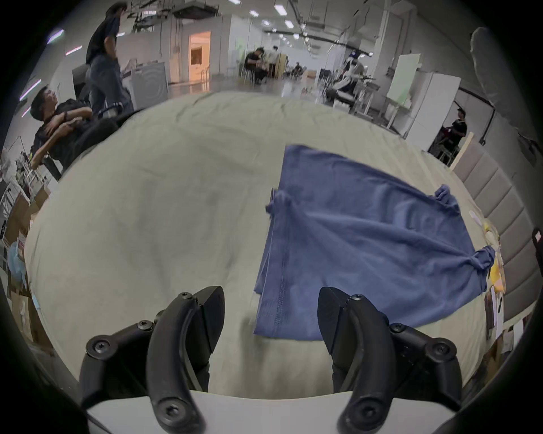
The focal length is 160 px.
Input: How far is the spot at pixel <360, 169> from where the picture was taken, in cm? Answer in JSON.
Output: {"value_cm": 29}
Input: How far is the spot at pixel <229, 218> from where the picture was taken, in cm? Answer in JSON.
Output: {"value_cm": 19}
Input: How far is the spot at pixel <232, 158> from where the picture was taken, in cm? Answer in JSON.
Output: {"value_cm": 27}
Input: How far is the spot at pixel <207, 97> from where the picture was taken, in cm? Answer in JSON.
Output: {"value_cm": 59}
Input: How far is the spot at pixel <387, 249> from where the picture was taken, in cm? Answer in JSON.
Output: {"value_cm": 18}
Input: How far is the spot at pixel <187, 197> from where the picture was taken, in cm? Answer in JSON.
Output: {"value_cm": 20}
